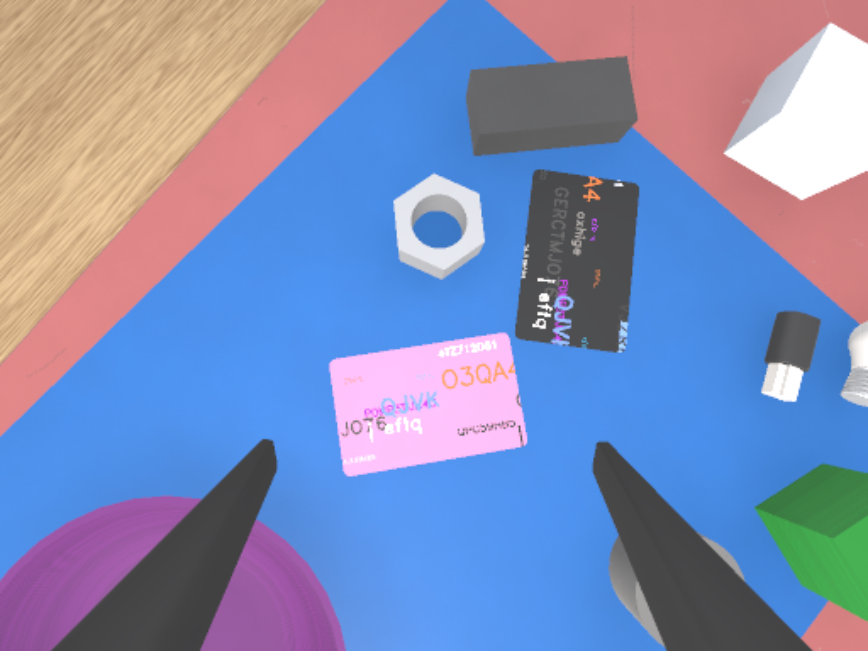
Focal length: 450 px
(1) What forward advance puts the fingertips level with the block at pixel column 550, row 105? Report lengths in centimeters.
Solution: I'd say 12.6 cm.
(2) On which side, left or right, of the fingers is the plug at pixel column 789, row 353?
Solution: Confirmed: right.
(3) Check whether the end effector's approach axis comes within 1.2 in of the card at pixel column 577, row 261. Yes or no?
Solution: no
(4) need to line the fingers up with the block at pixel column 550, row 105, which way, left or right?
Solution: For the block at pixel column 550, row 105, it's right.
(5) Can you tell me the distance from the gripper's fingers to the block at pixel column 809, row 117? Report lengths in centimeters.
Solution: It measures 21.7 cm.
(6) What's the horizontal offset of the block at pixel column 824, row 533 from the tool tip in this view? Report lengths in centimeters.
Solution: From here, 15.3 cm to the right.
